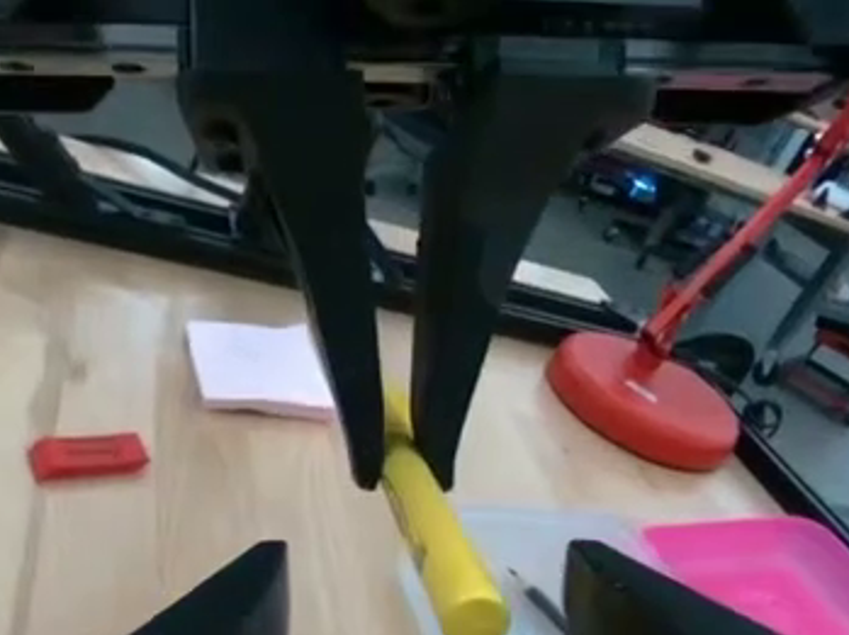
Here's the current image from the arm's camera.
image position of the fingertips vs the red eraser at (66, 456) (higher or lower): Lower
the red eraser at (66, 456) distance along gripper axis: 222 millimeters
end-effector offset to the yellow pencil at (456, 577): Right: 4 millimeters, down: 1 millimeter, back: 1 millimeter
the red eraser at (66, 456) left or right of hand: Left
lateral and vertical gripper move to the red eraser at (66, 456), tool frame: Left: 134 millimeters, down: 75 millimeters
